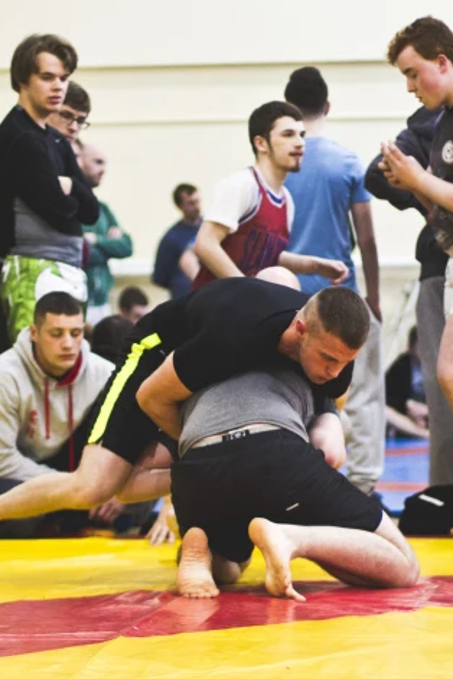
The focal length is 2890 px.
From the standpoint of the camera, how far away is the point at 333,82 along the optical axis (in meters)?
19.8

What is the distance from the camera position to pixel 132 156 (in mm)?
19963

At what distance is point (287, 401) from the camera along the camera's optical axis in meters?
6.48

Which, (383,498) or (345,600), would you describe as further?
(383,498)

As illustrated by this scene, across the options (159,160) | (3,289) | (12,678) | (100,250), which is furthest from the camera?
(159,160)

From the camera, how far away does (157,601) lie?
20.2 ft

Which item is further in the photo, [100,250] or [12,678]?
[100,250]

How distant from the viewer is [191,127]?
1998 centimetres

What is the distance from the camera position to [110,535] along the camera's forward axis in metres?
9.78

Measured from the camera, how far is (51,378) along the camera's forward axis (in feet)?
32.4

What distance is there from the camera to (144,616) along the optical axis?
18.8ft

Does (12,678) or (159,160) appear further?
(159,160)

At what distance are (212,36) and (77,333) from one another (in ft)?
35.1

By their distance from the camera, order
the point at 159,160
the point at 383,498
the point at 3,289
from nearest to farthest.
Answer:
the point at 3,289
the point at 383,498
the point at 159,160

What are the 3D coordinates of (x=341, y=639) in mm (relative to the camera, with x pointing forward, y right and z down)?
(5077, 201, 526)

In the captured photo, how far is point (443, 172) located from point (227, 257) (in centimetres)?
97

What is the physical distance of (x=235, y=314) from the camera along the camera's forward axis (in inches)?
248

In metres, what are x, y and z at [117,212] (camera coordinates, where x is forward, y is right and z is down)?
(19.98, -0.75, -0.88)

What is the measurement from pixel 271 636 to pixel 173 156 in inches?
588

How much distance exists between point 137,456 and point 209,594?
109cm

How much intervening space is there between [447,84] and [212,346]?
2555 millimetres

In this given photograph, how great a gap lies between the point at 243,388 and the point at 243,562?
0.58 metres

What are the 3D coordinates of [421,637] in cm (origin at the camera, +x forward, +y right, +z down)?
(511, 35, 53)
